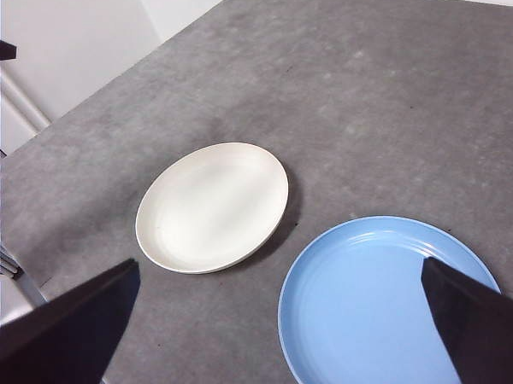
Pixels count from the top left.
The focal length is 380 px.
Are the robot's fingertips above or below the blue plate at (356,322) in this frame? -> above
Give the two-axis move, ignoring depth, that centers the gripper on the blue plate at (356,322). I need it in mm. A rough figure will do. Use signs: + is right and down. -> 71, 188
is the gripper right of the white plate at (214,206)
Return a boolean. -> true
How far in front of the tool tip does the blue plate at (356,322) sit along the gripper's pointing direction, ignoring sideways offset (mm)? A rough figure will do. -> 188
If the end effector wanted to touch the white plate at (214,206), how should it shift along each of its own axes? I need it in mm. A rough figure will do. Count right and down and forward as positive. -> -86, 144, 348
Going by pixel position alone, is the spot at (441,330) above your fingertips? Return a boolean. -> false
